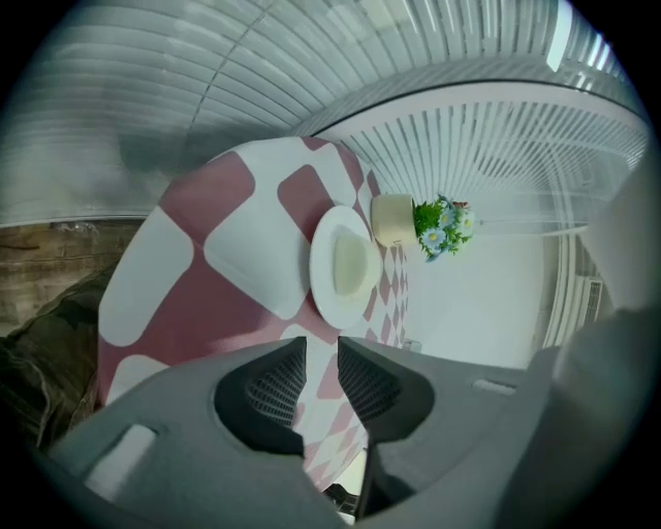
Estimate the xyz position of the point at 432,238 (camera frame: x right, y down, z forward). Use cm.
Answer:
(15.3, -3.8, 20.6)

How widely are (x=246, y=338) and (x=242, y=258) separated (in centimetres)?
5.7

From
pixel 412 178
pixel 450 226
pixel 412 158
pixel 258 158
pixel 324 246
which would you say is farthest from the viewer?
pixel 412 178

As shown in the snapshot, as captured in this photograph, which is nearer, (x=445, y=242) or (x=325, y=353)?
(x=325, y=353)

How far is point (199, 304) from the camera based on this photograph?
7.4 cm

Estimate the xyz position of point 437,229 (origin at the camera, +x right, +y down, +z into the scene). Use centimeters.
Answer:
(15.6, -4.9, 19.6)

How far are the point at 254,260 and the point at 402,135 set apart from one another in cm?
33.6

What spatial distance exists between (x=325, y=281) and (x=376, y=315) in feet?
0.637

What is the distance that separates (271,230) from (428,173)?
0.465 metres

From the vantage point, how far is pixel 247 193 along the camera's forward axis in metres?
0.099

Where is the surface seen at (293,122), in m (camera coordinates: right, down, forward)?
(-0.058, -0.233, 0.201)

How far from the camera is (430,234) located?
0.203 m

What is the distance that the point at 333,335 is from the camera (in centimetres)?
18.0

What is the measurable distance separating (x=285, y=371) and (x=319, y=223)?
4.91 inches

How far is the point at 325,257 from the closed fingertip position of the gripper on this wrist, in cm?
7.6

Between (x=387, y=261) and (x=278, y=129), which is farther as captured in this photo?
(x=387, y=261)

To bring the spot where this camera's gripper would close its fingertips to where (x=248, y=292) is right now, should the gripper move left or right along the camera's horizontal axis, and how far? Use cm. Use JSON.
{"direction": "left", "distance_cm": 6.4}

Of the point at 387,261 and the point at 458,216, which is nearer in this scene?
the point at 458,216

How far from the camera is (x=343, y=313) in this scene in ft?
0.593

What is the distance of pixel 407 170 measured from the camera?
363 mm

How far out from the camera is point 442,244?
0.227 metres

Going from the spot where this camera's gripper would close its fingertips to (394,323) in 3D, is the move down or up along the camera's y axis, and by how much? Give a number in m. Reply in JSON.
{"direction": "down", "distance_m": 0.124}

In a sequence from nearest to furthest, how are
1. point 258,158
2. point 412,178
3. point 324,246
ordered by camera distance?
point 258,158, point 324,246, point 412,178

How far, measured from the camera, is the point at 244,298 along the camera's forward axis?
0.098 meters

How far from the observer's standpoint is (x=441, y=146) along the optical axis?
0.241 metres

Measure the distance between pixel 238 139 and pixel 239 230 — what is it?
0.845 feet

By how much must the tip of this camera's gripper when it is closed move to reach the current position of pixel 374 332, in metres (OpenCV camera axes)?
(0.082, 0.084, 0.180)
